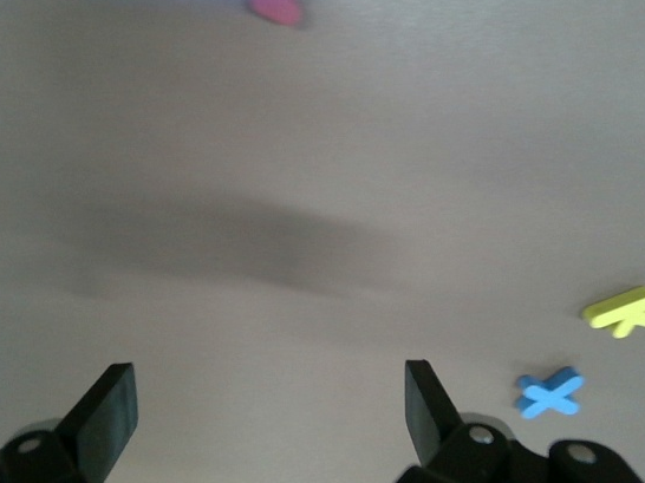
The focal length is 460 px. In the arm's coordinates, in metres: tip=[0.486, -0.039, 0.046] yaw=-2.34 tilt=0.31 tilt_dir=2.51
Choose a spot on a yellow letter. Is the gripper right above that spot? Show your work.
Yellow letter: pixel (624, 312)
Going straight down, the gripper lands at: (271, 283)
Offset right in the picture ≈ 0.172 m
Offset up in the picture ≈ -0.021 m
Picture right, in the arm's axes = (cos(yaw), sin(yaw)) = (cos(-2.34), sin(-2.34)) = (-0.696, -0.718)
Picture up, in the arm's axes = (-sin(yaw), cos(yaw)) = (0.718, -0.696)
Move = offset right × picture right + offset up × picture up = 0.172 × (-0.696, -0.718) + (-0.021) × (0.718, -0.696) = (-0.135, -0.109) m
New position = tip + move = (0.486, -0.039) + (-0.135, -0.109) = (0.351, -0.148) m
Distance to move = √((-0.135)² + (-0.109)²) = 0.174 m
Lined up (within 0.02 m)? 0.174 ≥ 0.02, so no
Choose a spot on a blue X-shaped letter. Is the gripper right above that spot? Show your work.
Blue X-shaped letter: pixel (549, 392)
Going straight down, the gripper lands at: (271, 283)
Offset right in the picture ≈ 0.146 m
Offset up in the picture ≈ -0.073 m
Picture right, in the arm's axes = (cos(yaw), sin(yaw)) = (cos(-2.34), sin(-2.34)) = (-0.696, -0.718)
Picture up, in the arm's axes = (-sin(yaw), cos(yaw)) = (0.718, -0.696)
Move = offset right × picture right + offset up × picture up = 0.146 × (-0.696, -0.718) + (-0.073) × (0.718, -0.696) = (-0.154, -0.054) m
New position = tip + move = (0.486, -0.039) + (-0.154, -0.054) = (0.332, -0.093) m
Distance to move = √((-0.154)² + (-0.054)²) = 0.163 m
Lined up (within 0.02 m)? 0.163 ≥ 0.02, so no
